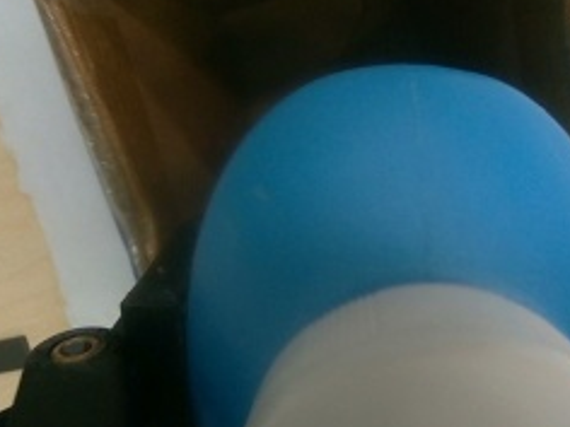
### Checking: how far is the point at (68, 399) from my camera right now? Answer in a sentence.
The estimated depth of the point at (68, 399) from the camera is 72 mm.

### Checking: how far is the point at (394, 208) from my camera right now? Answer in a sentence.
The estimated depth of the point at (394, 208) from the camera is 74 mm.

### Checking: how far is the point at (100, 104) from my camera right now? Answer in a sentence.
The estimated depth of the point at (100, 104) from the camera is 107 mm.

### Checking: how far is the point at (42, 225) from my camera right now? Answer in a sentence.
The estimated depth of the point at (42, 225) from the camera is 299 mm.

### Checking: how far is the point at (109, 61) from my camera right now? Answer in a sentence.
The estimated depth of the point at (109, 61) from the camera is 115 mm.

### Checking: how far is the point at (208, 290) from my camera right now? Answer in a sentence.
The estimated depth of the point at (208, 290) from the camera is 84 mm.

